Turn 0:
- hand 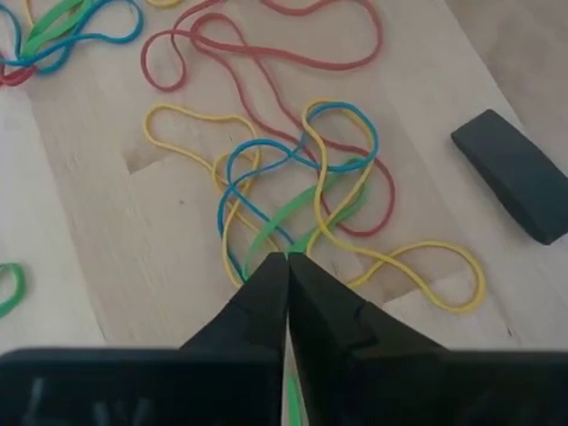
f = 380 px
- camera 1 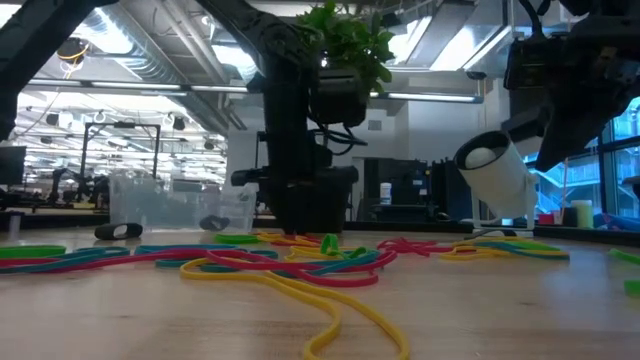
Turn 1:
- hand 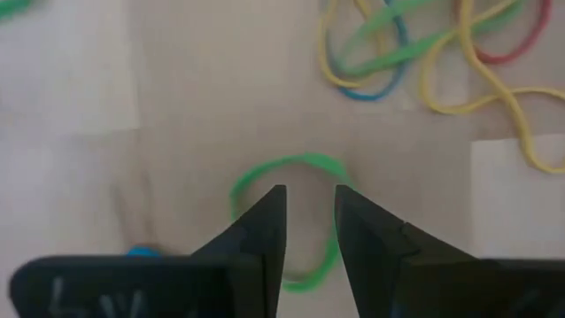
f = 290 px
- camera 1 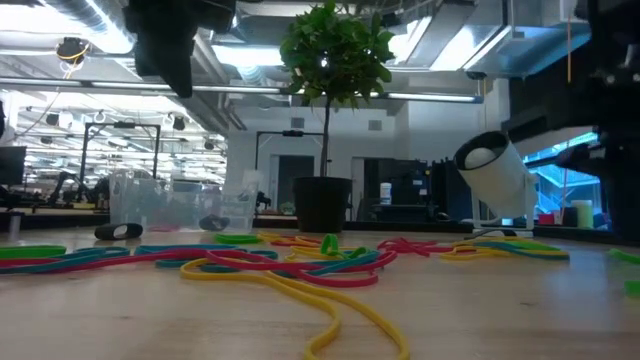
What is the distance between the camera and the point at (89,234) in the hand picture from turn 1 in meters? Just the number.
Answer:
0.132
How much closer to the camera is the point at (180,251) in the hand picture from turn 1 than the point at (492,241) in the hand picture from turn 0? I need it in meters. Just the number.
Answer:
0.051
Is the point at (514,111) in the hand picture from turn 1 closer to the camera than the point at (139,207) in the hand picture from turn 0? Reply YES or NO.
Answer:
YES
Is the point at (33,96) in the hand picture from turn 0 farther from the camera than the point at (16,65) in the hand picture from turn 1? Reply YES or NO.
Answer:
YES
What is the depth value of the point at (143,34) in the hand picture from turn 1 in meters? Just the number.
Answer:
0.123
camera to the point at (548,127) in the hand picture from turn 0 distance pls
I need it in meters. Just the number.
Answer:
0.185
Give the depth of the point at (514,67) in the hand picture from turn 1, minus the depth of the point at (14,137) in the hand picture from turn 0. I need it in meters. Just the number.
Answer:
-0.105
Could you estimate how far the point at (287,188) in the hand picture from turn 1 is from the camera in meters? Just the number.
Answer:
0.125
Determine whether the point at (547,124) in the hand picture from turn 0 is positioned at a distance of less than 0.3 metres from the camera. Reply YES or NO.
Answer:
YES
